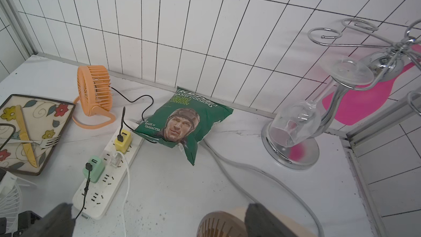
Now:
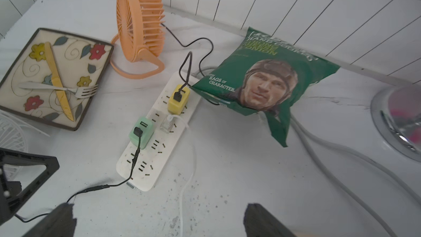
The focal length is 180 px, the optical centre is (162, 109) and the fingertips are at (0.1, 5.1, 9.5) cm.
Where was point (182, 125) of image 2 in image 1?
[126, 160]
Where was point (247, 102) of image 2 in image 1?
[168, 137]
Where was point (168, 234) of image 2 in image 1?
out of view
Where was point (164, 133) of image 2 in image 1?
[113, 168]
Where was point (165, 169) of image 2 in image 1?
[114, 198]
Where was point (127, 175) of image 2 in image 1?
[81, 206]
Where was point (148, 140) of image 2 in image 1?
[99, 175]
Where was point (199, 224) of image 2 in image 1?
out of view
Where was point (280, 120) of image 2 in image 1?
[188, 147]
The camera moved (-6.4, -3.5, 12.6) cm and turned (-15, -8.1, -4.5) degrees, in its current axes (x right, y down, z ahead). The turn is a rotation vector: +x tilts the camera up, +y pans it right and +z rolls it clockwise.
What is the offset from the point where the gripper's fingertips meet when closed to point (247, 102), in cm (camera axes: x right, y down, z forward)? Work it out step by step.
Match in image 1: (168, 137)
Lens distortion: small
Corrected for the turn = (168, 137) rotated by (15, 8.1, 4.5) degrees = (193, 91)
Shift in x = 193 - 247 = -54 px
Pixels from centre = 193 - 162 = 31 px
Depth = (focal length * move right - pixels from centre * move ahead) / shift = (180 * (-6.4) - 31 * 12.6) / (-54) = (-1152 - 390.6) / (-54) = -1542.6 / (-54) = 28.6 cm
Right of the camera = (x - centre x) * depth / focal length = (247 - 162) * 28.6 / 180 = 13.5 cm
Down from the camera = (y - centre y) * depth / focal length = (102 - 109) * 28.6 / 180 = -1.1 cm
Offset = (right, down, depth) - fingertips = (13.5, -1.1, 28.6) - (0.1, 5.1, 9.5) = (13.4, -6.2, 19.1) cm
Between the fingers? no
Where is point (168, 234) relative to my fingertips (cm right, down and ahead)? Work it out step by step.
Match in image 1: out of view, so can't triangulate
Depth by eye ~ 30.2 cm
Right of the camera ~ 1.0 cm
Down from the camera ~ 19.6 cm
Offset = (right, down, depth) - fingertips = (1.0, 19.6, 30.2) - (0.1, 5.1, 9.5) = (0.9, 14.5, 20.7) cm
Between the fingers? no
